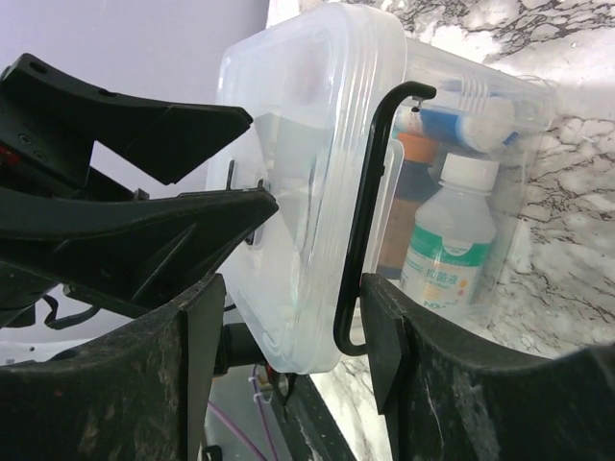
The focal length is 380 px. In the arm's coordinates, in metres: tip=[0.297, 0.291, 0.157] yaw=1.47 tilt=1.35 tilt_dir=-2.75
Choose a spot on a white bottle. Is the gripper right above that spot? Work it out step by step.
White bottle: at (454, 234)
Spot straight below the gripper: (340, 278)
Error right in the image ≈ -0.010 m (as if seen from straight overhead; perspective puts the point's pixel right of the landing spot)
Error up in the image ≈ 0.024 m
Image right, in the arm's axes = (cos(yaw), sin(yaw)) = (cos(1.47), sin(1.47)) = (0.101, 0.995)
Image up, in the arm's axes = (-sin(yaw), cos(yaw)) = (-0.995, 0.101)
Move = error right × image right + error up × image up = -0.010 × (0.101, 0.995) + 0.024 × (-0.995, 0.101) = (-0.025, -0.008) m
Goal = tip + move = (0.297, 0.291) + (-0.025, -0.008) = (0.272, 0.283) m
Distance to move = √((-0.025)² + (-0.008)²) = 0.026 m
Lined up (within 0.02 m)? 0.026 ≥ 0.02, so no
